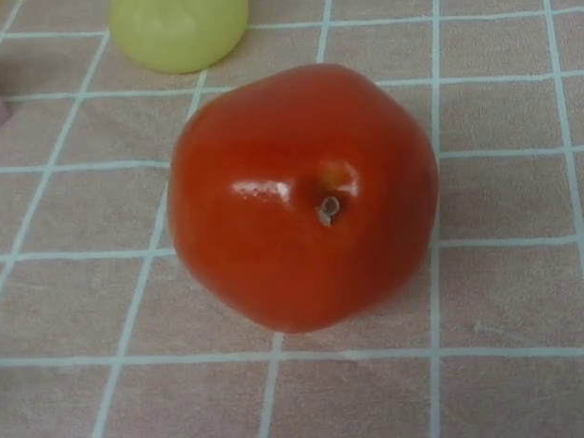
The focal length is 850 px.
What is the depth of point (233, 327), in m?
0.271
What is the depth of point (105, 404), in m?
0.256
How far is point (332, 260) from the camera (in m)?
0.224
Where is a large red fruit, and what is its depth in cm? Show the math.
Pixel: (301, 161)
Edges: (175, 247), (432, 152)
Size in the image = sqrt((432 - 175)**2 + (247 - 152)**2) = 274 px
Real size ~ 7.7 cm
Distance from the camera = focal length * real size / size in the image = 850 * 7.7 / 274 = 23.9 cm
